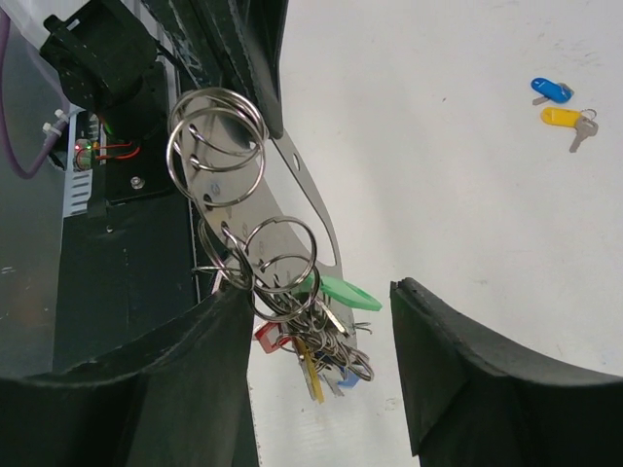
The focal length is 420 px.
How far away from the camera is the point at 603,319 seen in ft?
1.203

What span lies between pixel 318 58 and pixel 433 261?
11.99 inches

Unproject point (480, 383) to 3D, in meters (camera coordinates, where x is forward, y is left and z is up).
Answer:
(0.065, -0.027, -0.024)

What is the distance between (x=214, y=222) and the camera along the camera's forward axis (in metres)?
0.138

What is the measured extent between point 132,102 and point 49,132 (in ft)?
0.441

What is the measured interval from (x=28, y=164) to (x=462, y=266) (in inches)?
19.11

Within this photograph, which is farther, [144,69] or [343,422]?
[144,69]

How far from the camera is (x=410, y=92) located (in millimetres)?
503

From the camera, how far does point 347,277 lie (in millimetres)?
398

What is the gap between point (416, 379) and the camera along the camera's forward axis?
0.361 ft

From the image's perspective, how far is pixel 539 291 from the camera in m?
0.382

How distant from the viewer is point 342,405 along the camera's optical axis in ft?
1.140

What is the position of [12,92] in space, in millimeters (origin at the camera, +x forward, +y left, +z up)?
(536, 374, 176)

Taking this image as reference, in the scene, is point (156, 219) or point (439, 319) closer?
point (439, 319)

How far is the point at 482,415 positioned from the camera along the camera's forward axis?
6.4 cm

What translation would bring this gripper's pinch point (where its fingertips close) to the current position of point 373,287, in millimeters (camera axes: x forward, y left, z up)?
(243, -54, -32)

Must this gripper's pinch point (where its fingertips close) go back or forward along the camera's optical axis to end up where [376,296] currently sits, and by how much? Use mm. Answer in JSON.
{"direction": "forward", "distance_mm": 240}

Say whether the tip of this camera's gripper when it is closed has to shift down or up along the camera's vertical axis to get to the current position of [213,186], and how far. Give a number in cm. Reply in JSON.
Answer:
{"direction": "up", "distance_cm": 3.4}

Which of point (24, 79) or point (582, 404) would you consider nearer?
point (582, 404)

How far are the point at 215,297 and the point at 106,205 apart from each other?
1.241 ft

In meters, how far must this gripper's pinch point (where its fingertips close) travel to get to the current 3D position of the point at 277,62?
0.085

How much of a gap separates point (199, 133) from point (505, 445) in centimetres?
11.6

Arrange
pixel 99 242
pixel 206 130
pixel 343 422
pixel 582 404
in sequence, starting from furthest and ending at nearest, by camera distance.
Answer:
pixel 99 242
pixel 343 422
pixel 206 130
pixel 582 404

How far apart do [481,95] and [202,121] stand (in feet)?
1.482

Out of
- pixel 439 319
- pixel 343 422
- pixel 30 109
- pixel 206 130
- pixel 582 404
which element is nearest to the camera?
pixel 582 404

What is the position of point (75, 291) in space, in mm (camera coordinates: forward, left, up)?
(404, 224, -55)

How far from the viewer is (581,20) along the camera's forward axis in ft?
1.807
